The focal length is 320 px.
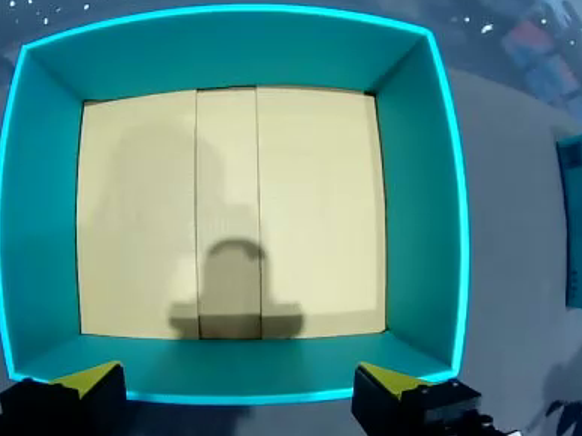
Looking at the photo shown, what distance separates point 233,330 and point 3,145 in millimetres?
289

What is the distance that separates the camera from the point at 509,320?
1.249 ft

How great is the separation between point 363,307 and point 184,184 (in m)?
0.238

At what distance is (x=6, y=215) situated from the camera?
179mm

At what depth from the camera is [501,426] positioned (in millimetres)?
370

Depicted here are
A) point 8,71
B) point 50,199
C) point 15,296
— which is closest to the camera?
point 15,296

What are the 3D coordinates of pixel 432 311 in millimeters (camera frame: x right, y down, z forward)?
(127, 78, 252)

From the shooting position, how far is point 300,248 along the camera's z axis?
0.337 metres

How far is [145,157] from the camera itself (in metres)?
0.320

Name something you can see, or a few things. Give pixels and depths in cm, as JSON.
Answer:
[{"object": "shoebox", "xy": [235, 44], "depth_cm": 26.0}]

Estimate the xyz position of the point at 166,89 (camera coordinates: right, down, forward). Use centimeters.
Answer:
(-13.6, -15.0, 32.2)

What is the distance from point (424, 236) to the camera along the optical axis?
0.899ft

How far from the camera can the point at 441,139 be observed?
0.242 metres

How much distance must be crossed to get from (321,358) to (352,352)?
3.3cm

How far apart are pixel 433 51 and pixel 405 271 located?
0.704 ft

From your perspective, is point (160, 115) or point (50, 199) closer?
point (50, 199)

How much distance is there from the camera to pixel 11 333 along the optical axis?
0.167 metres

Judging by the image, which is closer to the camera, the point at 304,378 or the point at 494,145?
the point at 304,378
